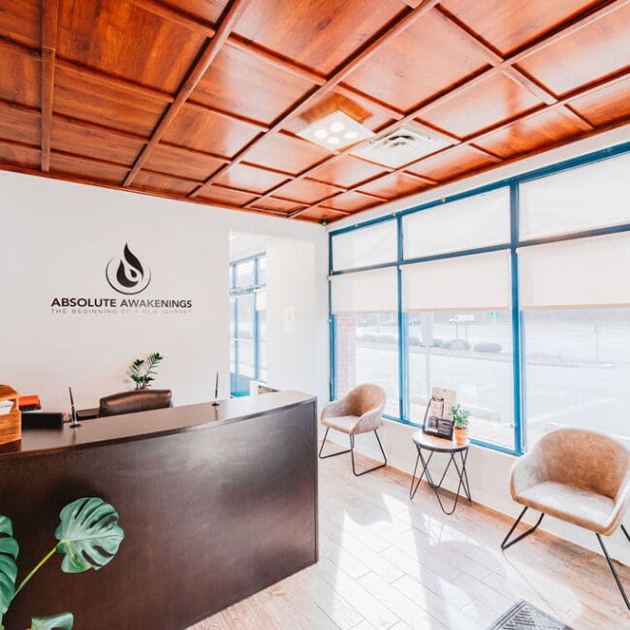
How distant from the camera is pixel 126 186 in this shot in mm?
4090

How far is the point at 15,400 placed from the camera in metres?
1.91

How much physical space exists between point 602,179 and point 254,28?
2717mm

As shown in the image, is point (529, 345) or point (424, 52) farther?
point (529, 345)

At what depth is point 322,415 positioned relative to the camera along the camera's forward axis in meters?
4.70

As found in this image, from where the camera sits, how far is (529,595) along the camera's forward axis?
8.15 ft

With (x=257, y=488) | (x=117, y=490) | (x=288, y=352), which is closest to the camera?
(x=117, y=490)

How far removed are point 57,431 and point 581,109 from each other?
12.2ft

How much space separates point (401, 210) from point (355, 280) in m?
1.10

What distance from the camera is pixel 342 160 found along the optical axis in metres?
3.39

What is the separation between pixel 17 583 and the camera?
1768 mm

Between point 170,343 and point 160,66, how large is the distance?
9.52 feet

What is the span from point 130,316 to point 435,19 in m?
3.68

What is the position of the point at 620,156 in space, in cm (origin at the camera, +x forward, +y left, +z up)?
(290, -222, 115)

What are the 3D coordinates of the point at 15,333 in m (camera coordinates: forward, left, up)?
(3.58, 2.69, -0.17)

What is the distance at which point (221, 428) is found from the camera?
234 centimetres

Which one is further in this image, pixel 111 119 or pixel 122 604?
pixel 111 119

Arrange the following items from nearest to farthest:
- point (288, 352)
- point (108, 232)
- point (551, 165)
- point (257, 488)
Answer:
point (257, 488)
point (551, 165)
point (108, 232)
point (288, 352)

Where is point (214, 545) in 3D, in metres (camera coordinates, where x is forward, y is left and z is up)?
(2.31, 0.58, -1.33)

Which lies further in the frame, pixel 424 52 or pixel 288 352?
pixel 288 352

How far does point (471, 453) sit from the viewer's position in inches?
149

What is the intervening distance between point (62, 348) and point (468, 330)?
395 cm

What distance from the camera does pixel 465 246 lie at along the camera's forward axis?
3.94m
